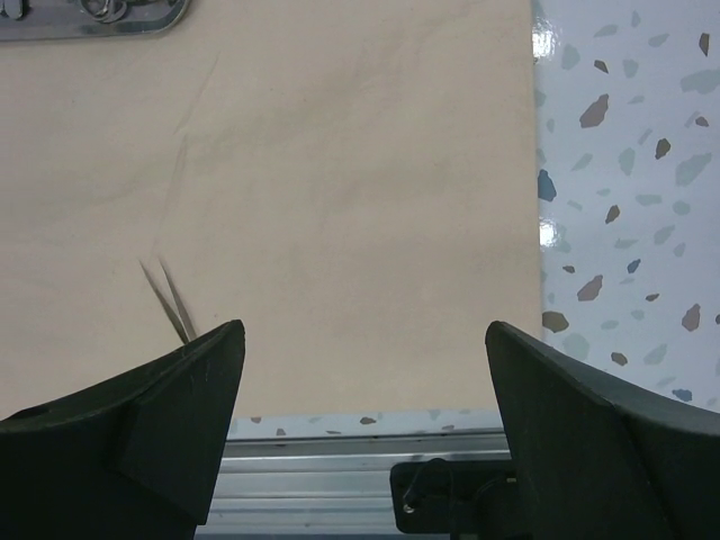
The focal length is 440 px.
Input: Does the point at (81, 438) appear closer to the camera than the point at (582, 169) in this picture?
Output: yes
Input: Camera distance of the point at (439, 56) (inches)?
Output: approximately 10.7 inches
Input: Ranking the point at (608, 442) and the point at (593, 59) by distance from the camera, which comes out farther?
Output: the point at (593, 59)
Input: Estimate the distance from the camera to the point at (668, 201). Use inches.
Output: approximately 11.3 inches
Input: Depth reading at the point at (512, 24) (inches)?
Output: approximately 10.3 inches
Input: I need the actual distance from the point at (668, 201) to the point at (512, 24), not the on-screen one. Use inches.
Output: approximately 6.0 inches
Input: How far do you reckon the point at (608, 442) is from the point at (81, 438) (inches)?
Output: approximately 3.3 inches
